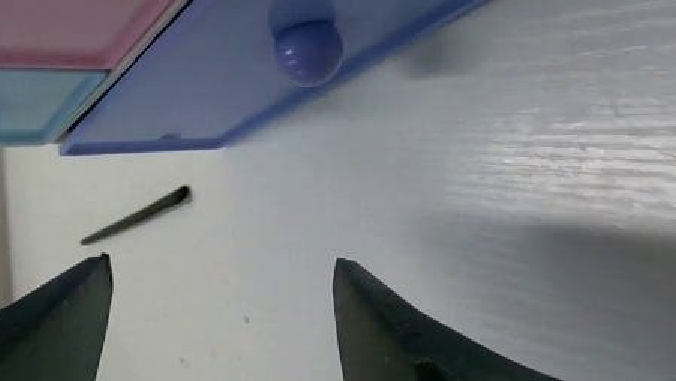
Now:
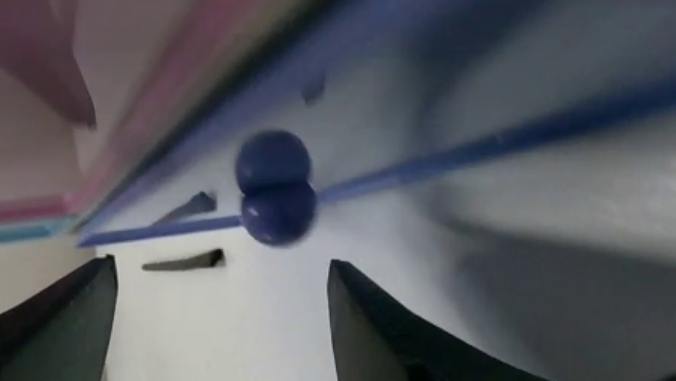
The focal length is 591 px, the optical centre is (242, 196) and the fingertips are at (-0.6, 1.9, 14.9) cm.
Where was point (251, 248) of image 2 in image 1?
[221, 181]
